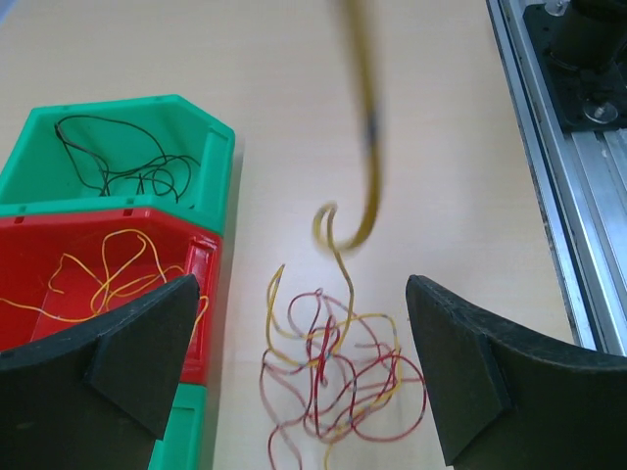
Operator: Relative distance to fingertips: is the red plastic bin at (33, 240) or the green plastic bin at (40, 181) closer?
Robot: the red plastic bin
